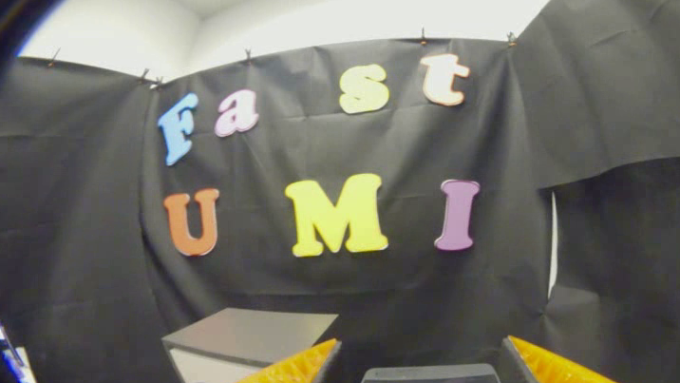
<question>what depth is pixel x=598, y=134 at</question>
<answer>52.6 cm</answer>
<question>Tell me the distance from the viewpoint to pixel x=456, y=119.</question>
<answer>104.0 cm</answer>
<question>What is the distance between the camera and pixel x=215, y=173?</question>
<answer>118.9 cm</answer>
